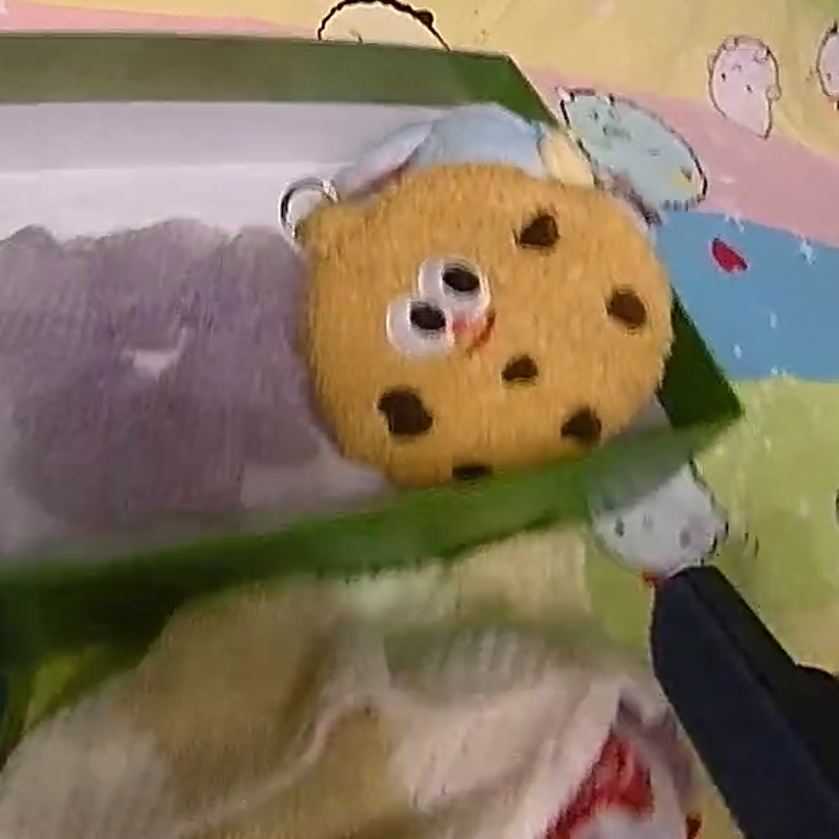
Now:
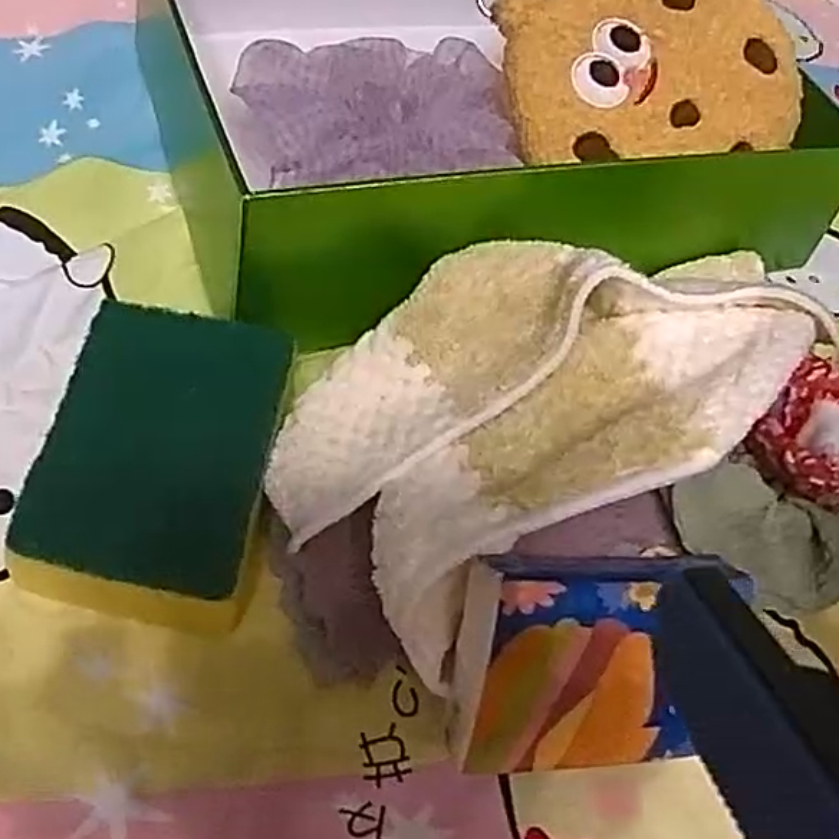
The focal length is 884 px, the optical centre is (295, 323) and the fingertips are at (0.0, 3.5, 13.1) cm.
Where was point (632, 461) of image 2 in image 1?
out of view
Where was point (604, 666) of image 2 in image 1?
out of view
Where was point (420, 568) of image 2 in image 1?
out of view
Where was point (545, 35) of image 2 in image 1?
[359, 272]
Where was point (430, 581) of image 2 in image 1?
out of view
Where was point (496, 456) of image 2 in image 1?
out of view
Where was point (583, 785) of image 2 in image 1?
out of view
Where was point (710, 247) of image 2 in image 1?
[523, 525]
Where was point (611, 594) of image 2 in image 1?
out of view
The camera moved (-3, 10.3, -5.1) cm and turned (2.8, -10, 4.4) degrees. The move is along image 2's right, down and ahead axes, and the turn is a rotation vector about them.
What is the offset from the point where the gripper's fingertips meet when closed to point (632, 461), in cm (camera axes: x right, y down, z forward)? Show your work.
Same point in image 1: out of view, so can't triangulate
Depth by eye ≈ 19.2 cm
Right of the camera ≈ 7.8 cm
Down from the camera ≈ 3.2 cm
From the fingertips = (right, down, depth) − fingertips = (7.8, 3.2, 19.2) − (0.0, 3.5, 13.1) = (7.8, -0.3, 6.1) cm
Between the fingers? no
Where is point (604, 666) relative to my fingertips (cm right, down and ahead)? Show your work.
Same point in image 1: out of view, so can't triangulate
Depth by eye ≈ 18.4 cm
Right of the camera ≈ 7.1 cm
Down from the camera ≈ 7.9 cm
From the fingertips = (right, down, depth) − fingertips = (7.1, 7.9, 18.4) − (0.0, 3.5, 13.1) = (7.1, 4.4, 5.3) cm
Between the fingers? no
